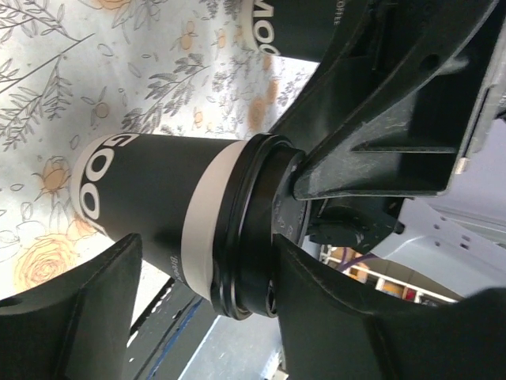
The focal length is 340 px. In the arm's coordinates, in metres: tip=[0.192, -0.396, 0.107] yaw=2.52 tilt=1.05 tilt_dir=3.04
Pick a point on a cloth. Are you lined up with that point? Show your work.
Cloth: pixel (13, 78)
Where the gripper would land if lowered vertically: (119, 205)
Error right in the image ≈ -0.020 m
Error up in the image ≈ 0.062 m
Image right, in the arm's axes = (cos(yaw), sin(yaw)) = (cos(2.52), sin(2.52)) = (-0.813, 0.582)
Image up, in the arm's axes = (-sin(yaw), cos(yaw)) = (-0.582, -0.813)
Move = error right · image right + error up · image up = -0.020 · (-0.813, 0.582) + 0.062 · (-0.582, -0.813) = (-0.020, -0.062) m
Target = tip + move = (0.192, -0.396) + (-0.020, -0.062) = (0.172, -0.458) m
Length of the move = √((-0.020)² + (-0.062)²) = 0.065 m
Lined up (within 0.02 m)? 0.065 ≥ 0.02, so no
